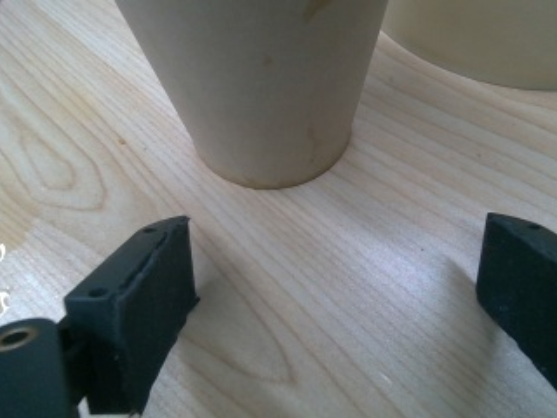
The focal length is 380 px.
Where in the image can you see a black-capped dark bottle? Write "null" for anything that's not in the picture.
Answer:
null
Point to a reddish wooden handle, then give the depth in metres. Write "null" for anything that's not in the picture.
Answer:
null
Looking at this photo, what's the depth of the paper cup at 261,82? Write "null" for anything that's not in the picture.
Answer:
Around 0.077 metres.
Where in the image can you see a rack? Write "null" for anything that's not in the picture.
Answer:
null
